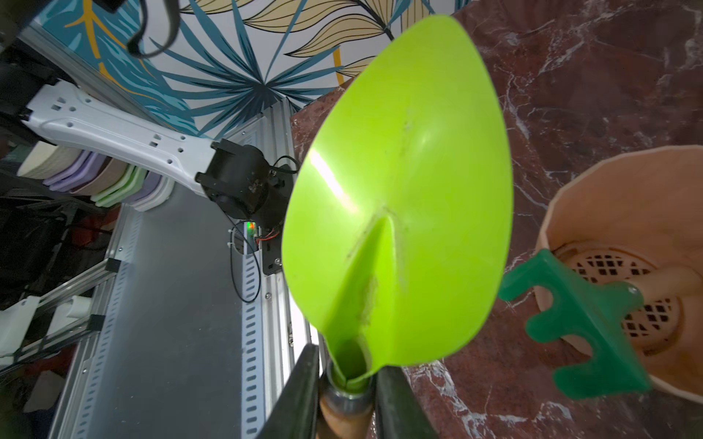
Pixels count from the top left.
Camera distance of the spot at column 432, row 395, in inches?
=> 10.1 inches.
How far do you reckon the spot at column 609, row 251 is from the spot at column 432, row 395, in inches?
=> 8.3 inches.
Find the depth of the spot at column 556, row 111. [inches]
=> 12.6 inches.
